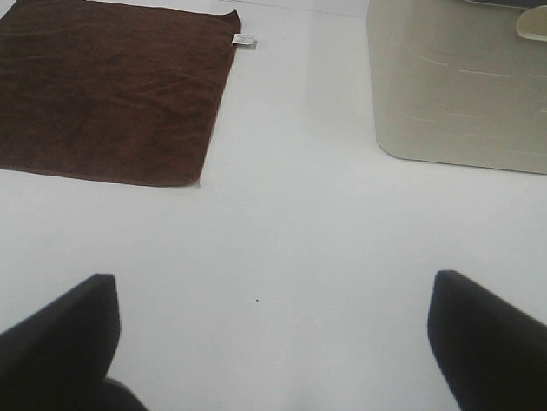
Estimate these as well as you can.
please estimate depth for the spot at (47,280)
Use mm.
382 millimetres

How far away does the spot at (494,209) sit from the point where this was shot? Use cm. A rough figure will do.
45 centimetres

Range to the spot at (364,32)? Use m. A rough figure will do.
0.64 metres

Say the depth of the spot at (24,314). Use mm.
362 millimetres

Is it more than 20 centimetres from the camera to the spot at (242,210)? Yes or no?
yes

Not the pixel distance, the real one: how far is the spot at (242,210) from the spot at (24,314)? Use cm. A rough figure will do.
21 centimetres

